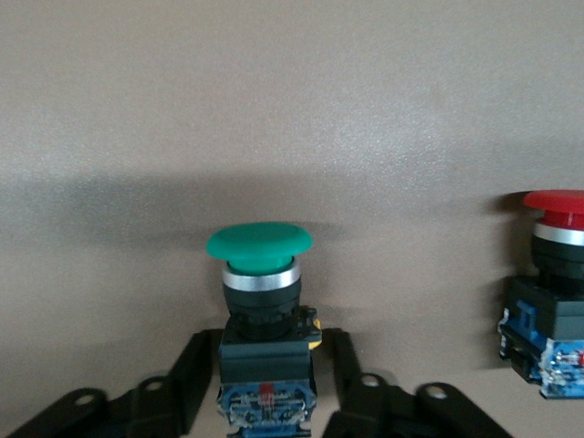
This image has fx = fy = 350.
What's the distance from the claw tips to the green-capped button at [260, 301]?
Looks like 1.9 inches.

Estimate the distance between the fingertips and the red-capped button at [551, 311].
Estimated at 4.5 inches.

